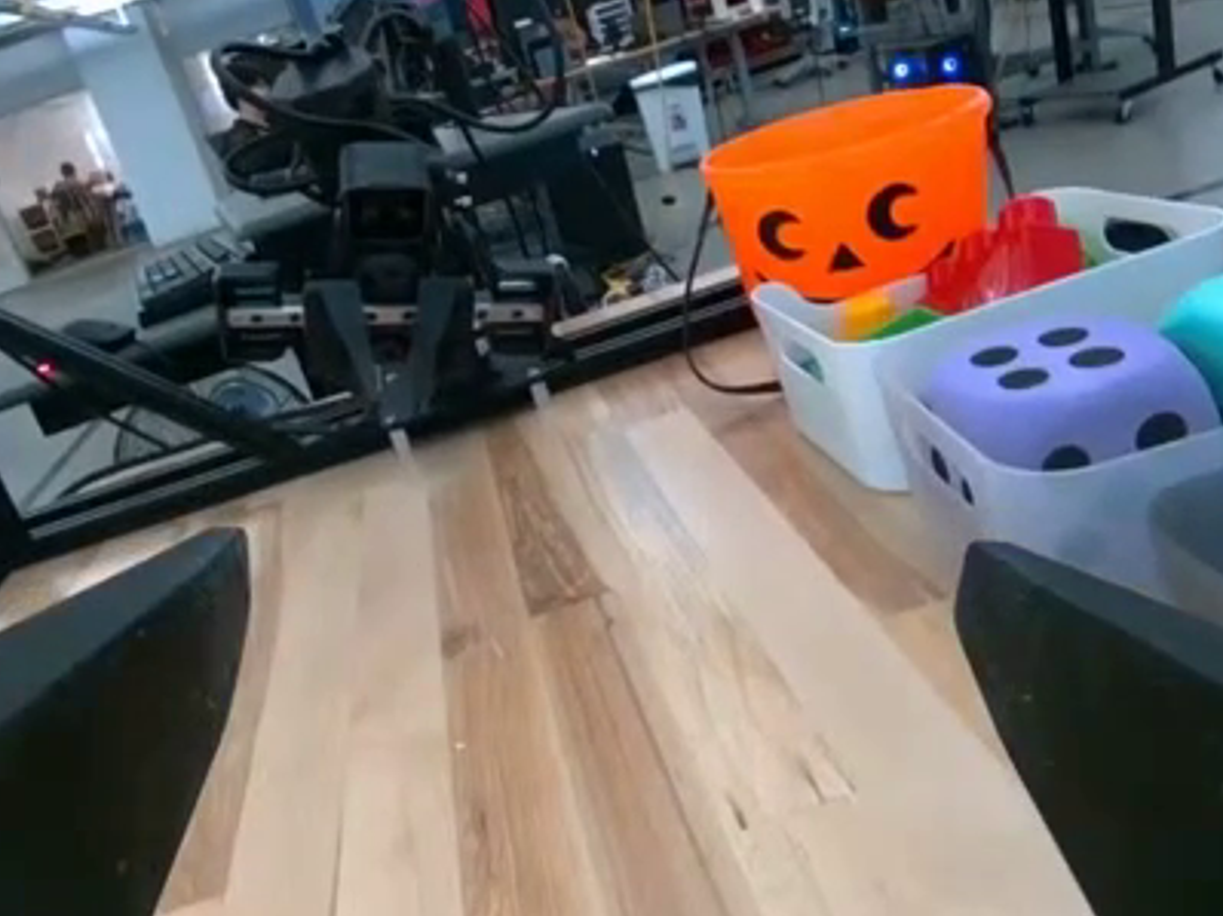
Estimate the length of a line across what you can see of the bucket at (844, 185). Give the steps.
Actual size ~ 15.5 cm
Opposite edges: (727, 233), (986, 159)
Size in pixels = sqrt((986 - 727)**2 + (233 - 159)**2) = 269 px
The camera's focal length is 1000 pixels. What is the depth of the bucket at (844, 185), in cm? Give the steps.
Depth = focal length * actual size / size in pixels = 1000 * 15.5 / 269 = 57.6 cm
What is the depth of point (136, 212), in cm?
486.1
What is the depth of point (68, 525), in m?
0.740
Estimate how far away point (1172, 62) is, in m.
4.554
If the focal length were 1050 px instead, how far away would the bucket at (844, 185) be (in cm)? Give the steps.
Depth = focal length * actual size / size in pixels = 1050 * 15.5 / 269 = 60.5 cm
